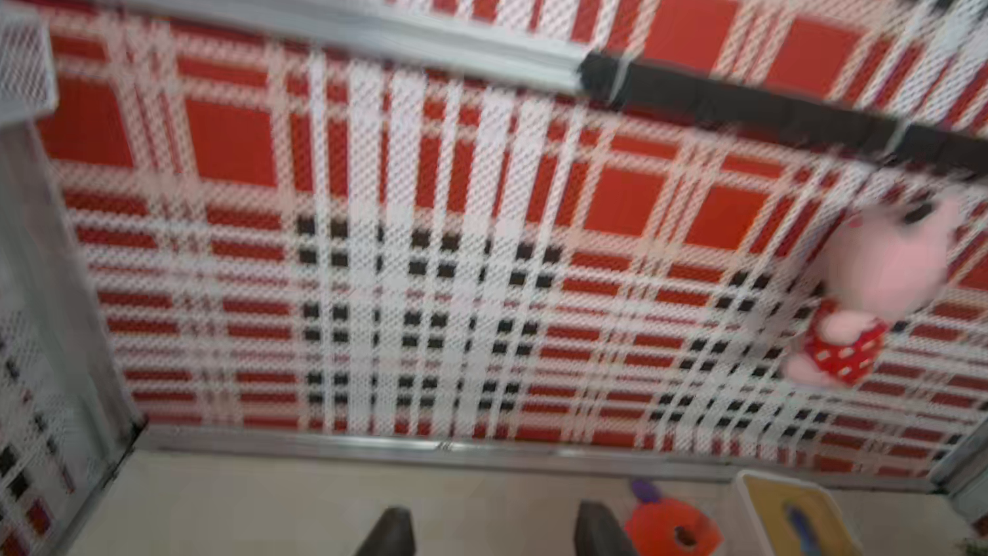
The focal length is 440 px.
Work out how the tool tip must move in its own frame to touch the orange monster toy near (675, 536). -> right by 18.1 cm, then down by 32.1 cm, then forward by 22.0 cm
